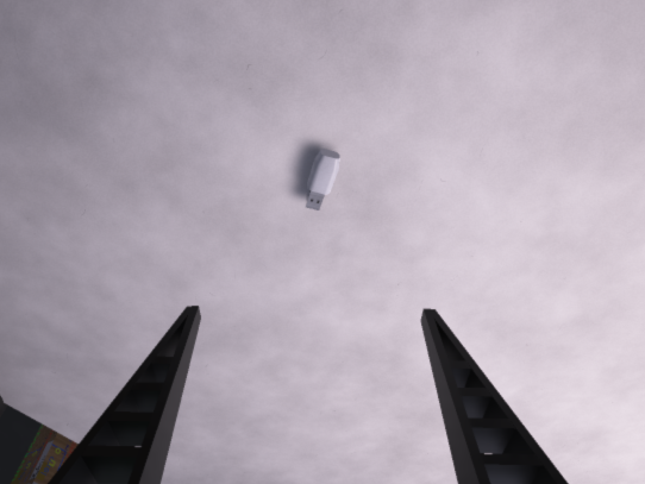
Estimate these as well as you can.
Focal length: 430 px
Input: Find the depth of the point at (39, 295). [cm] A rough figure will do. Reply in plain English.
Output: It's roughly 29 cm from the lens.
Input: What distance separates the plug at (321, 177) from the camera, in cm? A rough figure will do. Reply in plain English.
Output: It's roughly 23 cm from the lens.
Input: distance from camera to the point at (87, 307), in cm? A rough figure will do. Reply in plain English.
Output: I'd say 30 cm.
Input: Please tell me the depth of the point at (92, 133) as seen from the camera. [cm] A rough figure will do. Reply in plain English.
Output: 22 cm, roughly.
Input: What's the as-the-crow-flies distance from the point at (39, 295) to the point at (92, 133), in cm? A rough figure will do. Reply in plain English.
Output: It comes to 14 cm.
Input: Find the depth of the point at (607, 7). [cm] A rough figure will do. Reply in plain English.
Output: It's roughly 19 cm from the lens.
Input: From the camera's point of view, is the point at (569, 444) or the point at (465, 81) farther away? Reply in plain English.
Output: It would be the point at (569, 444).
